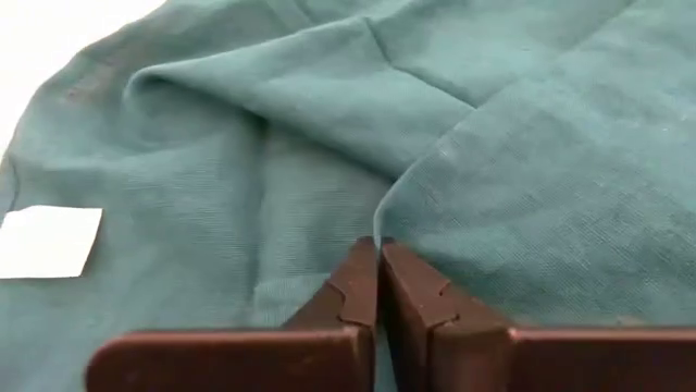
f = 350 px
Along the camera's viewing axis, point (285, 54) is 14 cm out.
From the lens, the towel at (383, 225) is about 11 cm away.
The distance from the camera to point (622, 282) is 9 cm.
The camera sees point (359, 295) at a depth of 7 cm.
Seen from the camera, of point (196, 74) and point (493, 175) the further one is point (196, 74).
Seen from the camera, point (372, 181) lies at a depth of 12 cm.
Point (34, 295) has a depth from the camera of 12 cm.
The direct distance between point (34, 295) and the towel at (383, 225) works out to 12 cm.
